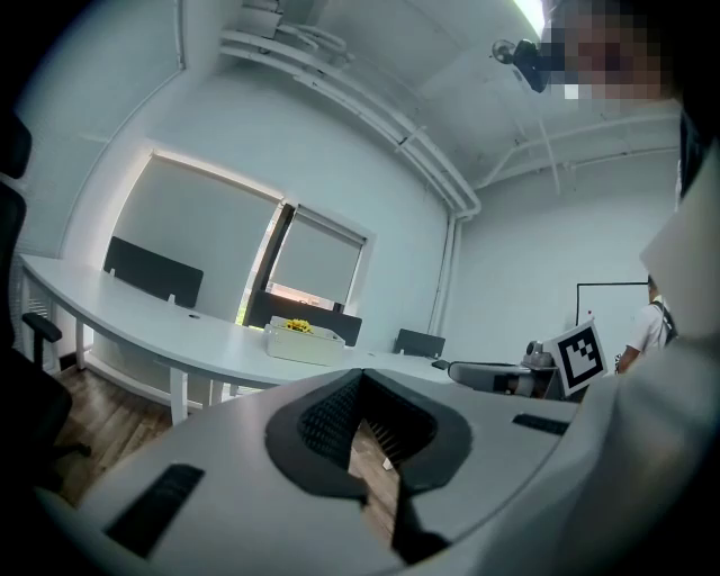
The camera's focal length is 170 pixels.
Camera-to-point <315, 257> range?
around 141 cm
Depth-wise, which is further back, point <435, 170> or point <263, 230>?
point <435, 170>
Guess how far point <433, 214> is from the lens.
around 197 cm
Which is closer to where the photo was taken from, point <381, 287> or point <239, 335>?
point <239, 335>
